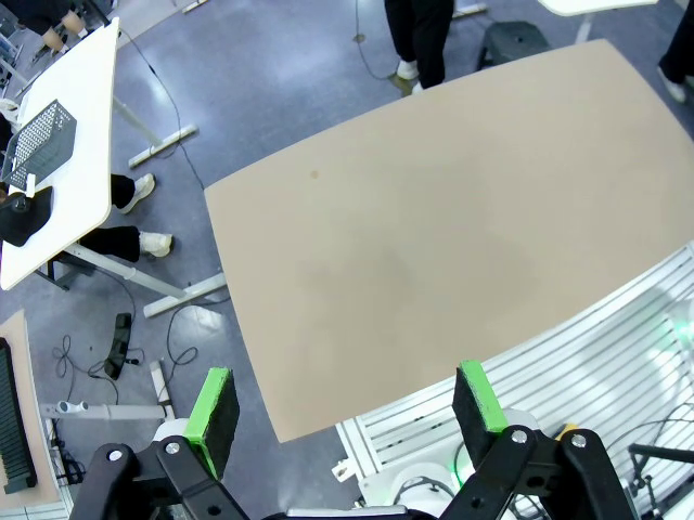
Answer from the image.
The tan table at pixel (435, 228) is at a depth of 0.754 m.
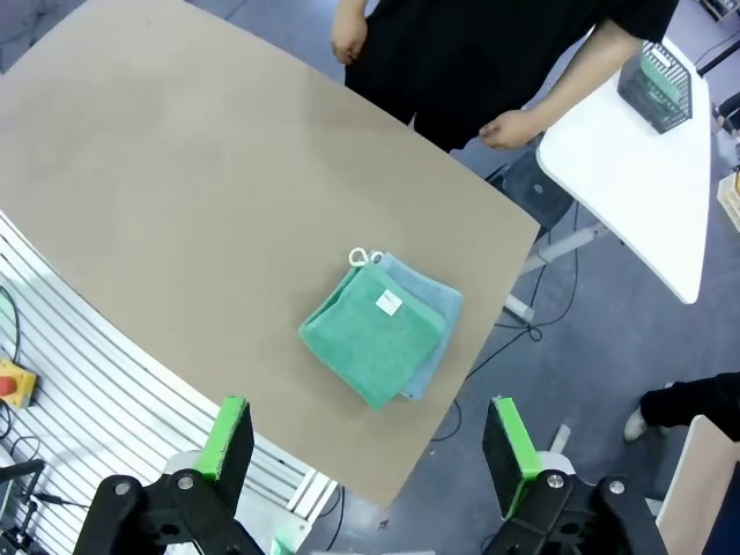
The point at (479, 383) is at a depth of 1.607 m.
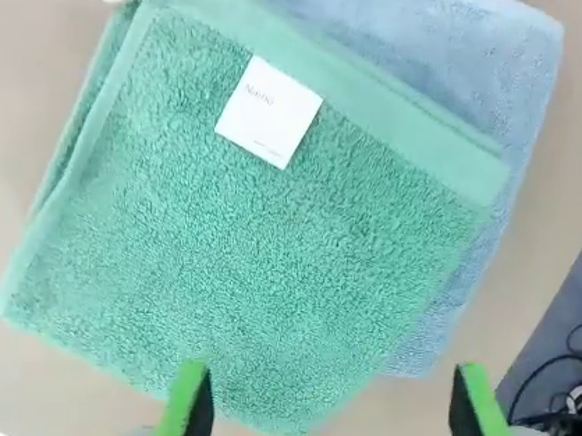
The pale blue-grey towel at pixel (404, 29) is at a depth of 0.196 m.
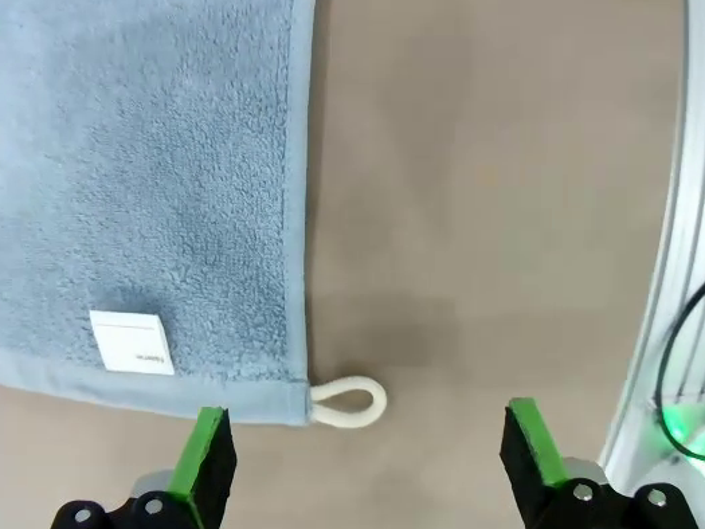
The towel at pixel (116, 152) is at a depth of 0.166 m.
